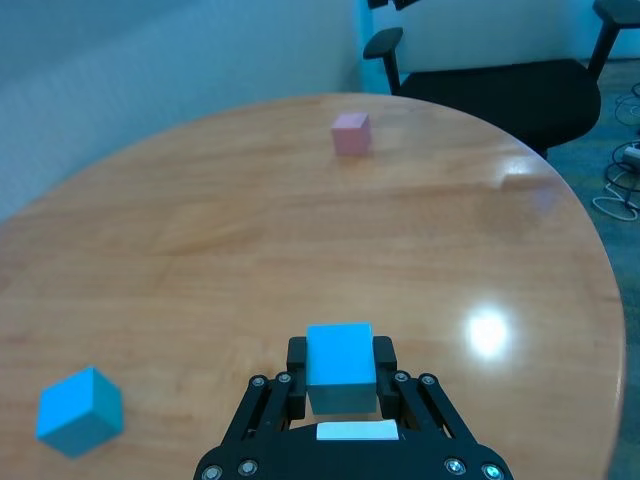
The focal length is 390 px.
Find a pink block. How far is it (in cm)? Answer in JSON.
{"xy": [352, 127], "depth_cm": 37.3}
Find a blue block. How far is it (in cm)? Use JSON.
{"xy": [81, 415], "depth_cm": 20.3}
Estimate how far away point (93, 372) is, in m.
0.224
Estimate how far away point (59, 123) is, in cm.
50.2
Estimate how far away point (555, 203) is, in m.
0.284
